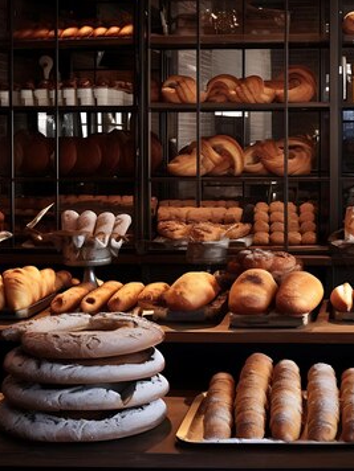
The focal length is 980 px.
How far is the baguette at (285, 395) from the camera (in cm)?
228.9
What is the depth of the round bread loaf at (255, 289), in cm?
298.2
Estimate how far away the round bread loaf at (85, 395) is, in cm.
217.2
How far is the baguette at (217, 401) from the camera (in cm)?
232.2
